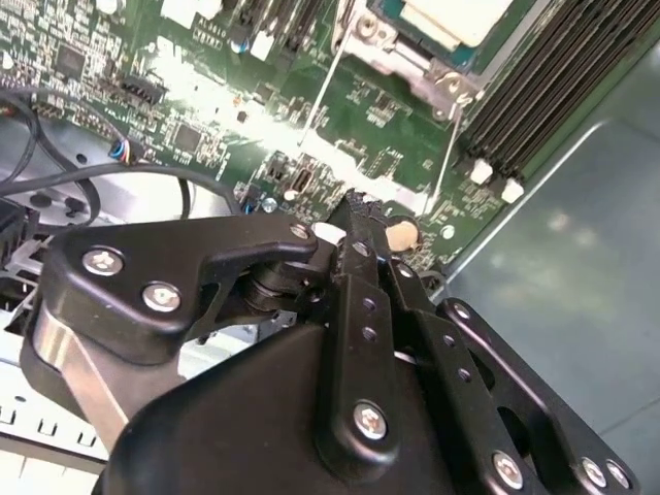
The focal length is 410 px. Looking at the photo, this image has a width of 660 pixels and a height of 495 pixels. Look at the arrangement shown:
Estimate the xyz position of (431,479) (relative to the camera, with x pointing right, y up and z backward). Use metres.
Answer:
(0.017, -0.038, -0.066)

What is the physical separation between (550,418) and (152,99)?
0.651 ft

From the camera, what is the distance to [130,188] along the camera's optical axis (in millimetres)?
232

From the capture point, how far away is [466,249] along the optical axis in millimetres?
240

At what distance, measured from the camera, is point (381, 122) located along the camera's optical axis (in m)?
0.198

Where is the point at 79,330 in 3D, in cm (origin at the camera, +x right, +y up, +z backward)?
(-4.0, -1.4, -6.6)

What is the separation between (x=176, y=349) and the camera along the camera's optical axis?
7.0cm

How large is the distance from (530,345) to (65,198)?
0.259m

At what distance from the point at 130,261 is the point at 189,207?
166 mm

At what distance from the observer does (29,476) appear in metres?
0.218

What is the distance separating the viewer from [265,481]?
53mm

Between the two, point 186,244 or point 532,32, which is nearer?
point 186,244

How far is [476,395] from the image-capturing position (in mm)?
80

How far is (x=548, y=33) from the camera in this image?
17.5 cm

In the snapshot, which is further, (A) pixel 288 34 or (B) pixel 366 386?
(A) pixel 288 34

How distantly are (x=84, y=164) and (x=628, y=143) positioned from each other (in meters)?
0.268

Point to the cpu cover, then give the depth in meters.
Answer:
(397, 53), 0.176 meters

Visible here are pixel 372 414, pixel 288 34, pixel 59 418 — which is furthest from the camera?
pixel 59 418
